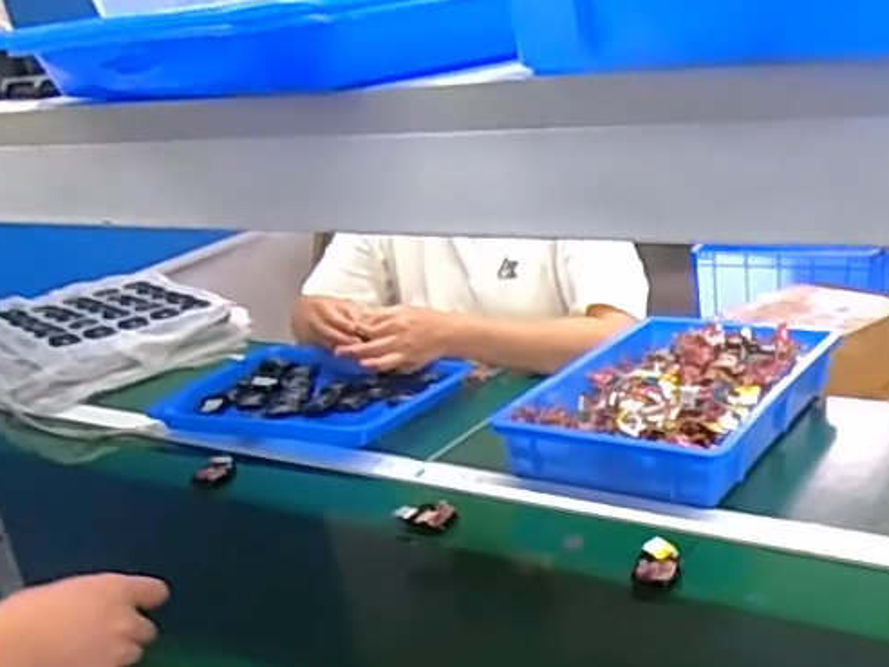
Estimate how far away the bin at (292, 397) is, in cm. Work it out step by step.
Edge pixels: (151, 413), (471, 371)
True span ~ 38.1 cm
Apparent span = sqrt((471 - 151)**2 + (413 - 371)**2) = 323 px
Focal length ~ 1010 px
Distance = focal length * true span / apparent span = 1010 * 38.1 / 323 = 119.1 cm
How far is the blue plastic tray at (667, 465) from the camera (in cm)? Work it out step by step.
Edge pixels: (493, 429), (834, 337)
True span ~ 37.8 cm
Apparent span = sqrt((834 - 493)**2 + (429 - 337)**2) = 353 px
Distance = focal length * true span / apparent span = 1010 * 37.8 / 353 = 108.2 cm
